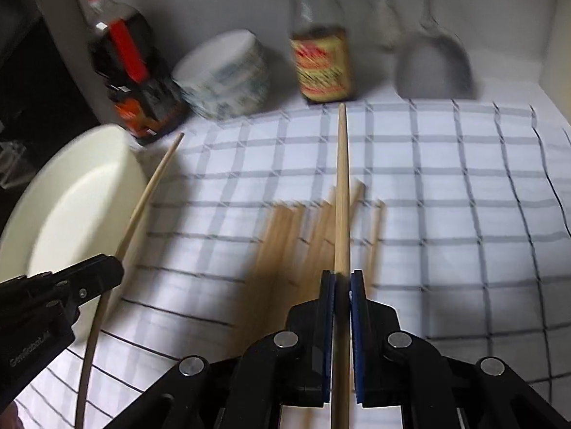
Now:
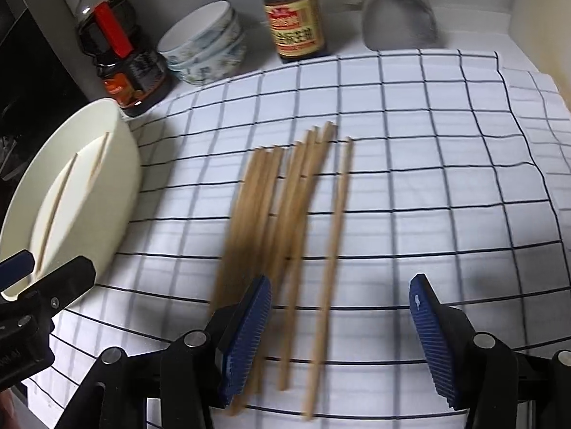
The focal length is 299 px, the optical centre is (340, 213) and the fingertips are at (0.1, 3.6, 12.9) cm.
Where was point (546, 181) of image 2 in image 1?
out of view
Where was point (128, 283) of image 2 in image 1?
[131, 335]
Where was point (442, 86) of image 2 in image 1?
[478, 144]
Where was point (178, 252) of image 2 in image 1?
[187, 312]
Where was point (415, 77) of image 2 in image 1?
[449, 132]
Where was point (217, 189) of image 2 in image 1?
[232, 245]
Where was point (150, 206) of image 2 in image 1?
[158, 253]
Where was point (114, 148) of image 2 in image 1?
[122, 179]
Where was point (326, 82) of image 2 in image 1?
[354, 132]
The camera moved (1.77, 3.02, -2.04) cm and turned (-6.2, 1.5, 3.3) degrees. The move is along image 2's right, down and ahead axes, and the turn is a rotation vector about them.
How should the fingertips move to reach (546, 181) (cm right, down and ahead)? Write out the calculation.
Match in image 1: out of view, so can't triangulate
Depth ~ 22.1 cm
Right of the camera ~ 18.5 cm
Down from the camera ~ -2.8 cm
From the fingertips = (right, down, depth) - fingertips = (18.5, -2.8, 22.1) - (0.1, 3.6, 12.9) = (18.4, -6.4, 9.2) cm
Would the fingertips close on that exact spot? no
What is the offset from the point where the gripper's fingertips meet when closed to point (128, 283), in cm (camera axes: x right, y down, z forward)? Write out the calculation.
Match in image 1: (131, 335)
Lens distortion: too large to triangulate
Depth ~ 23.5 cm
Right of the camera ~ -21.0 cm
Down from the camera ~ 7.0 cm
From the fingertips = (right, down, depth) - fingertips = (-21.0, 7.0, 23.5) - (0.1, 3.6, 12.9) = (-21.1, 3.4, 10.6) cm
Would the fingertips close on that exact spot? no
